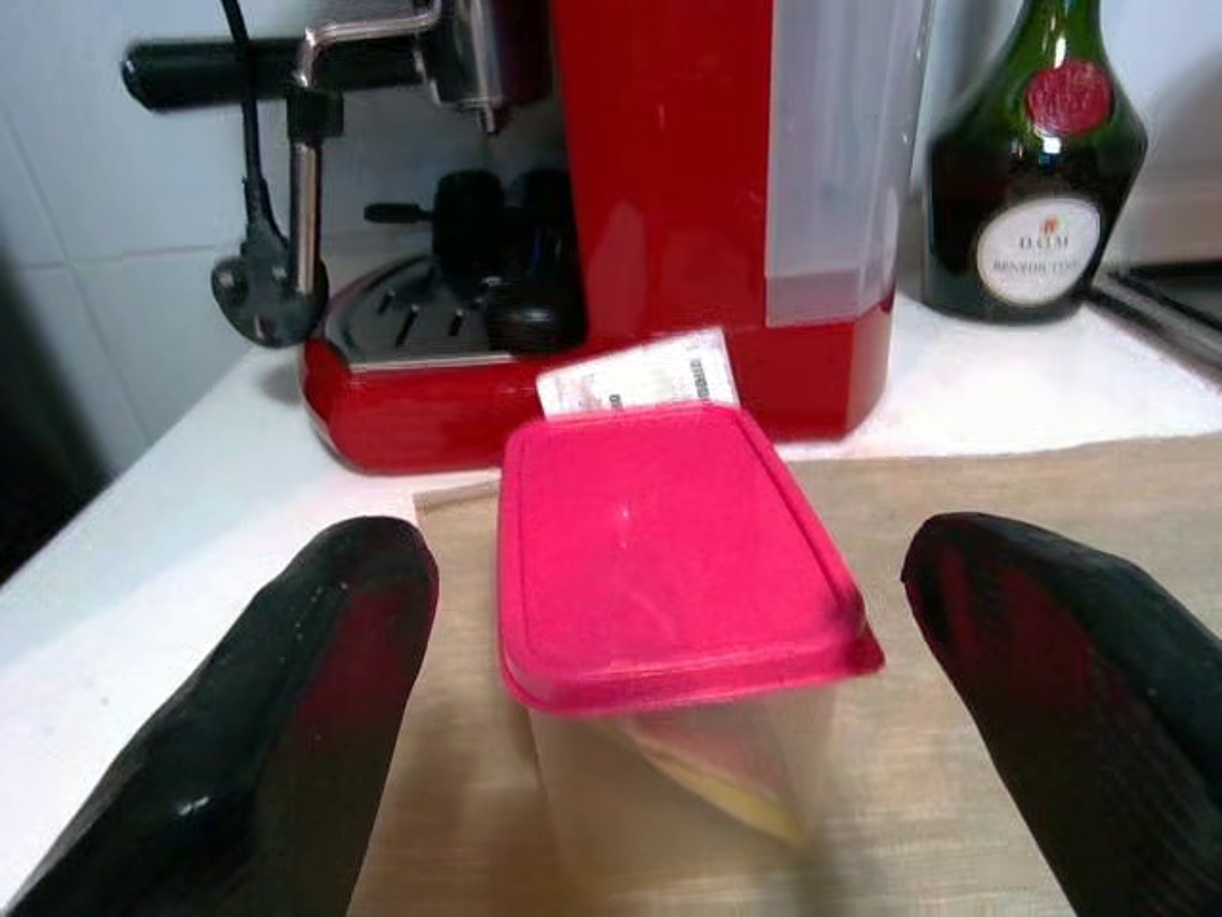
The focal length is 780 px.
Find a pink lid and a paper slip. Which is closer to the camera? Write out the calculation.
Pink lid: pixel (669, 595), depth ~ 13.7 cm
Paper slip: pixel (642, 373), depth ~ 28.7 cm
Depths: 13.7 < 28.7
Closer: pink lid
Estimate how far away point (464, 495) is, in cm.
29.1
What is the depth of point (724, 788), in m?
0.146
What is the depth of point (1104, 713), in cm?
6.6
